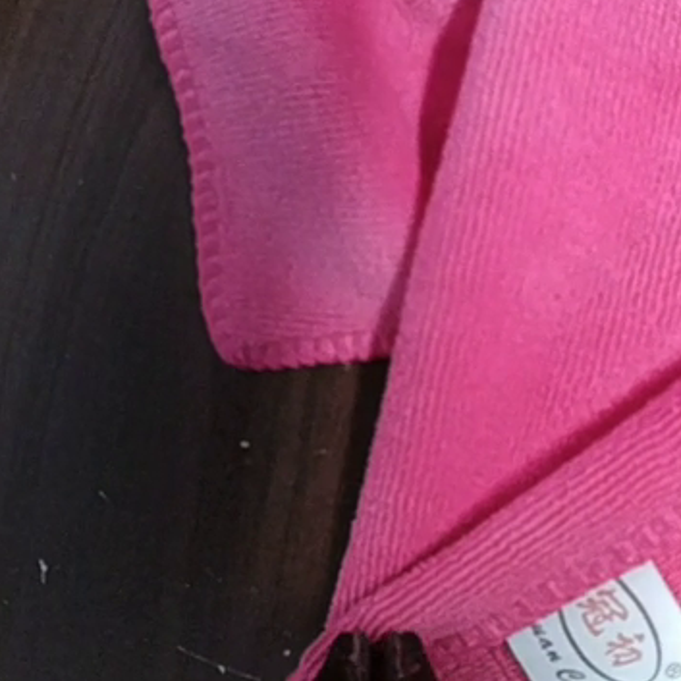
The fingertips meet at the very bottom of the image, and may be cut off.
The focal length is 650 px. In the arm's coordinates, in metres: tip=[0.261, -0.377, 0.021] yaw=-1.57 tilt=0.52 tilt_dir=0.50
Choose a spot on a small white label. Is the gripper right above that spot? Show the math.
Small white label: pixel (616, 658)
Spot straight below the gripper: (392, 636)
Gap right in the image ~ 0.037 m
Gap up in the image ~ 0.003 m
Image right, in the arm's axes = (cos(yaw), sin(yaw)) = (cos(-1.57), sin(-1.57)) = (0.001, -1.000)
Image up, in the arm's axes = (-sin(yaw), cos(yaw)) = (1.000, 0.001)
Move = gap right * image right + gap up * image up = 0.037 * (0.001, -1.000) + 0.003 * (1.000, 0.001) = (0.003, -0.037) m
Goal = tip + move = (0.261, -0.377) + (0.003, -0.037) = (0.264, -0.414) m
Length of the move = sqrt(0.003**2 + (-0.037)**2) = 0.037 m
Lined up (within 0.02 m)? 0.037 >= 0.02, so no
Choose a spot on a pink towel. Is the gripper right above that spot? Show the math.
Pink towel: pixel (604, 122)
Spot straight below the gripper: (392, 636)
Gap right in the image ~ 0.033 m
Gap up in the image ~ 0.081 m
Image right, in the arm's axes = (cos(yaw), sin(yaw)) = (cos(-1.57), sin(-1.57)) = (0.001, -1.000)
Image up, in the arm's axes = (-sin(yaw), cos(yaw)) = (1.000, 0.001)
Move = gap right * image right + gap up * image up = 0.033 * (0.001, -1.000) + 0.081 * (1.000, 0.001) = (0.081, -0.033) m
Goal = tip + move = (0.261, -0.377) + (0.081, -0.033) = (0.342, -0.410) m
Length of the move = sqrt(0.081**2 + (-0.033)**2) = 0.087 m
Lined up (within 0.02 m)? 0.087 >= 0.02, so no
